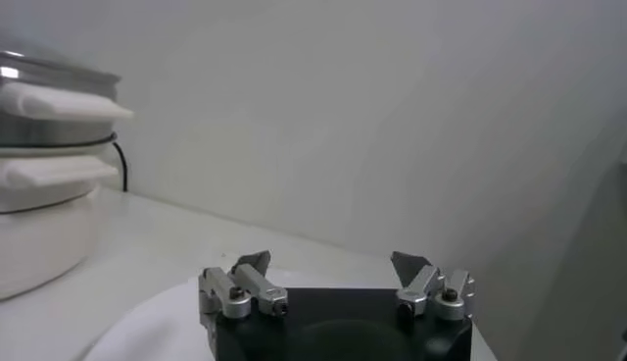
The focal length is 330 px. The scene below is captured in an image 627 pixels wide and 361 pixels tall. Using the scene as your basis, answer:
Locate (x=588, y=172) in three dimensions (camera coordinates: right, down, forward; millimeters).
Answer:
(461, -21, 547)

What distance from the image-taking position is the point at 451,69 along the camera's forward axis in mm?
536

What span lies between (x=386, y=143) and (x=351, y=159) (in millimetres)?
68

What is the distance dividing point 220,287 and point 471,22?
56.3 centimetres

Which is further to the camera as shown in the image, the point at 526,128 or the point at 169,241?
the point at 526,128

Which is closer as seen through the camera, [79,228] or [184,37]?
[79,228]

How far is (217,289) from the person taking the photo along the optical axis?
0.16 m

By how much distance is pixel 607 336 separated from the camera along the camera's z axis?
0.61 m

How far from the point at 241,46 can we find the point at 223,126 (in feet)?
0.47

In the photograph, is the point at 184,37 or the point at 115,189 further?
the point at 115,189

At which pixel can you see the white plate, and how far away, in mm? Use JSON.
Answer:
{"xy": [148, 328], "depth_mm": 272}

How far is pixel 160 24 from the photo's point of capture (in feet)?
1.89

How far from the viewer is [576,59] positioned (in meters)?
0.52

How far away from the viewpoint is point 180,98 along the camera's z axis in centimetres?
59.8

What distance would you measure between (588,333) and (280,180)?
2.119 ft

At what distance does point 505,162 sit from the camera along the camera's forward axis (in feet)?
1.83

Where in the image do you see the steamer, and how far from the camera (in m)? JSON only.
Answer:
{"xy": [44, 73], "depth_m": 0.258}

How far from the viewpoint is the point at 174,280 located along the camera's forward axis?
1.252ft

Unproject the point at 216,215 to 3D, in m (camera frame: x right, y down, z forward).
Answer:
(-0.195, 0.060, 0.626)
